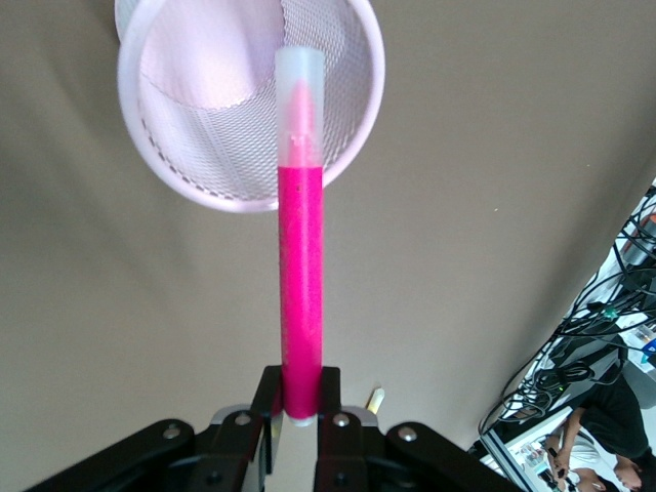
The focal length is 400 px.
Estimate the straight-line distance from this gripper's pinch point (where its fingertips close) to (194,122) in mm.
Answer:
146

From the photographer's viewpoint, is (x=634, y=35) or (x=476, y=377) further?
(x=476, y=377)

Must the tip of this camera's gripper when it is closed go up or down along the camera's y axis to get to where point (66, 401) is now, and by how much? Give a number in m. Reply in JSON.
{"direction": "down", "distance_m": 0.064}

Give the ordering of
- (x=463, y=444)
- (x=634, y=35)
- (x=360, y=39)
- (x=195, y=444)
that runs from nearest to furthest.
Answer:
(x=195, y=444) < (x=360, y=39) < (x=634, y=35) < (x=463, y=444)

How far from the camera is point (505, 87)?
1.027ft

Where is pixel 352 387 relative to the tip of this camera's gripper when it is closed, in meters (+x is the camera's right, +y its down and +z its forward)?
(0.041, 0.134, 0.384)

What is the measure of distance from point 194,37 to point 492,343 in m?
0.668

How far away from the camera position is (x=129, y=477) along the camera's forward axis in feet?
0.310

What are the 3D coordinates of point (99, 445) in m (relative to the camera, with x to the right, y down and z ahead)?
(-0.219, 0.188, 0.373)

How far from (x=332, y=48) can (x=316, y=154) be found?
69 millimetres

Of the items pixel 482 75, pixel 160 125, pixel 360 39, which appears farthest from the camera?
pixel 482 75

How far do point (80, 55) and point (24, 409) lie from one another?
0.272 metres

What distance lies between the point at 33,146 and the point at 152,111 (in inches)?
2.84

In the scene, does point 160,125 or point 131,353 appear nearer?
point 160,125

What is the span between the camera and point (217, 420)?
124 millimetres

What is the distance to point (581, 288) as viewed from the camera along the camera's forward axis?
28.37 inches

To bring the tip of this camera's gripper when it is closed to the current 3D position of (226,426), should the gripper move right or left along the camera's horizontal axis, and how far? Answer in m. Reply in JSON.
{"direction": "left", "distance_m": 0.020}

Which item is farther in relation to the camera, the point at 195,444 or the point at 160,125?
the point at 160,125

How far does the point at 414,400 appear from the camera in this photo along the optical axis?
27.41 inches

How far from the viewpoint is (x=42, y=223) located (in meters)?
0.219

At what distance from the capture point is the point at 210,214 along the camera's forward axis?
265 millimetres

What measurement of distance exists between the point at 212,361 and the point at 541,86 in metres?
0.377

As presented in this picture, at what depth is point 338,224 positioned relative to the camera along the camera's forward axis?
12.87 inches

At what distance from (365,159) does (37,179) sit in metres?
0.202

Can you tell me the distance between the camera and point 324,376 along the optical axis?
14.6 cm

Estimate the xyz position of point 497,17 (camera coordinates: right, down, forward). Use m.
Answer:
(0.114, -0.157, 0.269)

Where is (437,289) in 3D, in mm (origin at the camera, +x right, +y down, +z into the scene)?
(127, 50, 474)
